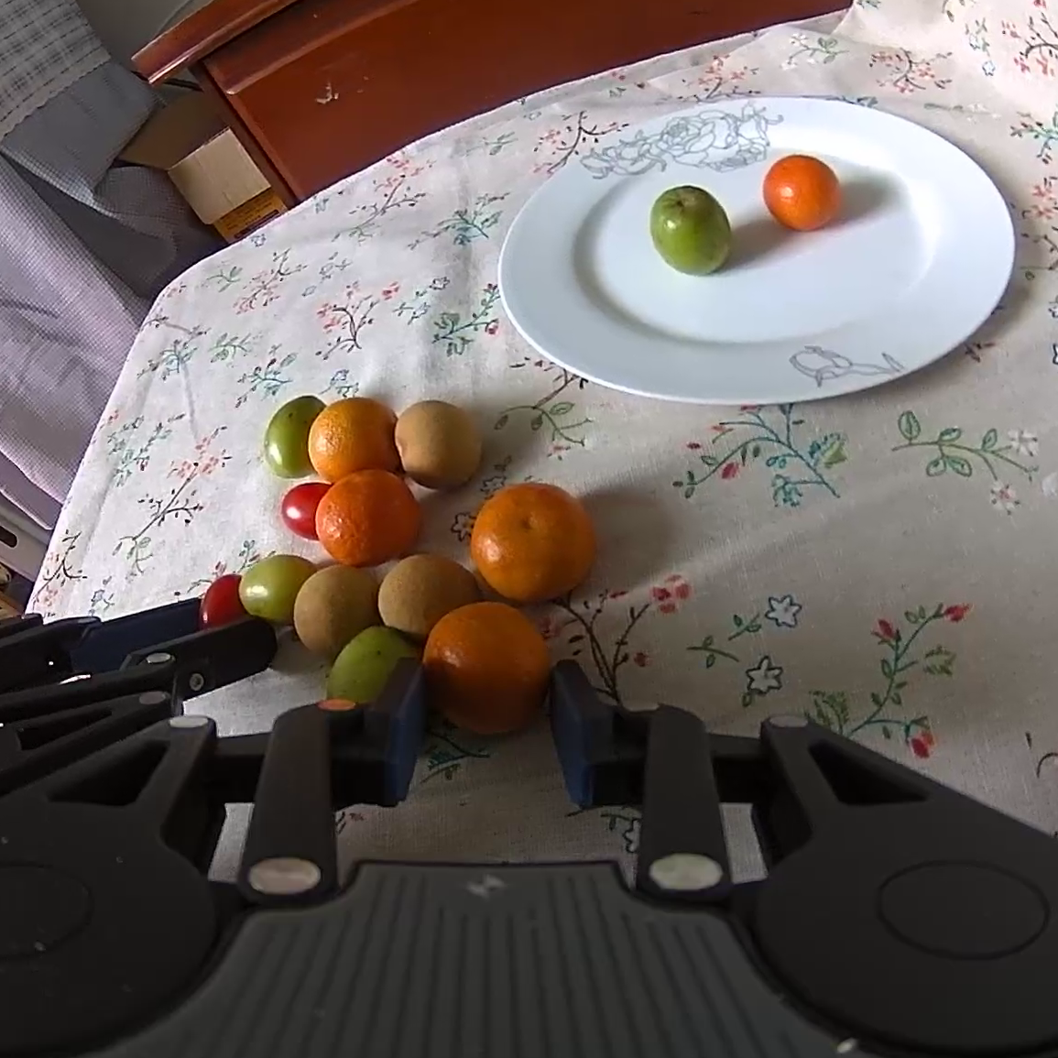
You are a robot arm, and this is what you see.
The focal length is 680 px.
Turn the image upside down: which of the orange fruit at 530,533 or the green fruit at 688,219 would now appear higher?
The orange fruit.

Using screen coordinates where y increases downward, is the dy needed to move a cursor from the orange fruit at 530,533 to the green fruit at 688,219 negative or positive?
Negative.

